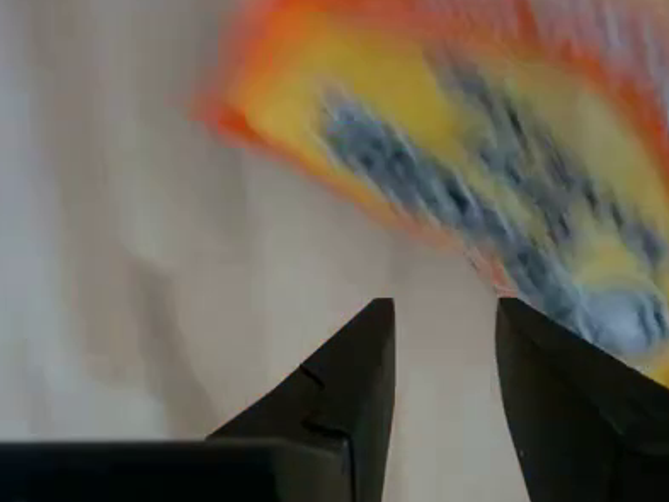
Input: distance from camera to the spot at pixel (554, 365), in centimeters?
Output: 7.3 cm.
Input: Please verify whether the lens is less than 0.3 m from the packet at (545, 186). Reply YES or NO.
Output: YES.
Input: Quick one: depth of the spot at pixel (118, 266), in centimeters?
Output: 19.9 cm.
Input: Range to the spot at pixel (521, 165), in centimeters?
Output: 12.8 cm.
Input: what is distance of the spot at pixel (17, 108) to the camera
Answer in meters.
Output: 0.190 m.
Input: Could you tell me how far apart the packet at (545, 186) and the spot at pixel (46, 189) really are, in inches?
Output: 6.3 in.
